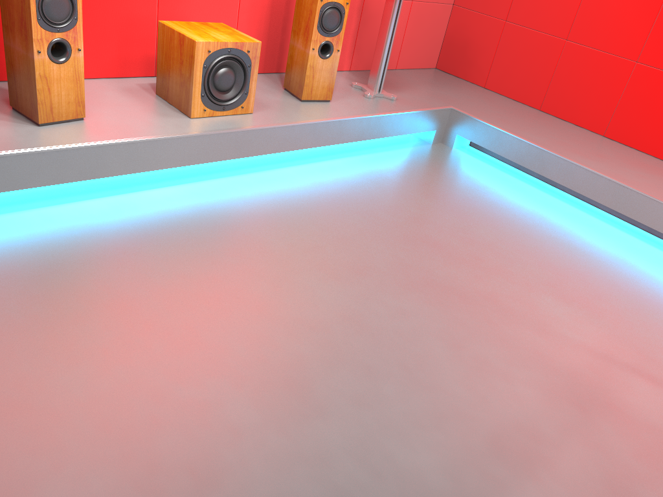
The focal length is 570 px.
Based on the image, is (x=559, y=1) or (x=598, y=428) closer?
(x=598, y=428)

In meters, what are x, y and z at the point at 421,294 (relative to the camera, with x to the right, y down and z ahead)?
(0.35, 0.18, 2.26)

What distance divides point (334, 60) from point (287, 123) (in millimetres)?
590

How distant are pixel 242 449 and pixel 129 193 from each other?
143 cm

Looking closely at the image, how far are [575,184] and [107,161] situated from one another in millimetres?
2503

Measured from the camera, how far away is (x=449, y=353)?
1.98m

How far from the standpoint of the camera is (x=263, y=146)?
287 centimetres

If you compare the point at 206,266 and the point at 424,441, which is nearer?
the point at 424,441

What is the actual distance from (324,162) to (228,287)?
1369mm

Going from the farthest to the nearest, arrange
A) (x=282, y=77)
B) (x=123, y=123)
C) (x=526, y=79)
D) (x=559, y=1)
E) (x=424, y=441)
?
(x=526, y=79), (x=559, y=1), (x=282, y=77), (x=123, y=123), (x=424, y=441)

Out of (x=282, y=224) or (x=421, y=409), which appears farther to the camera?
(x=282, y=224)

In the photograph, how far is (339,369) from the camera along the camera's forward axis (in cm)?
180

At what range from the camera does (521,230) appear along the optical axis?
295 centimetres

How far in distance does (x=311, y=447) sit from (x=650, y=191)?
98.3 inches

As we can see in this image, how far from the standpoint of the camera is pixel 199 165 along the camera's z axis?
288 centimetres

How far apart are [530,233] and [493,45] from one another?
2.04 metres

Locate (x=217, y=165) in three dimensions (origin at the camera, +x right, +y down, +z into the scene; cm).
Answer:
(-58, -42, 293)

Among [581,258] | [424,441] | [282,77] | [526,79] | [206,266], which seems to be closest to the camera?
[424,441]

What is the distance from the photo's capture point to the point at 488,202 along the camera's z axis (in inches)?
125

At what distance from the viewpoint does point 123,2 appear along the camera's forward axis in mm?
2851

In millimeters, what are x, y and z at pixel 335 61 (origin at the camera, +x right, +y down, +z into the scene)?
(24, -1056, 3246)

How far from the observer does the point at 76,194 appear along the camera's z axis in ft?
7.92

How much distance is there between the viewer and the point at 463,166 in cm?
360
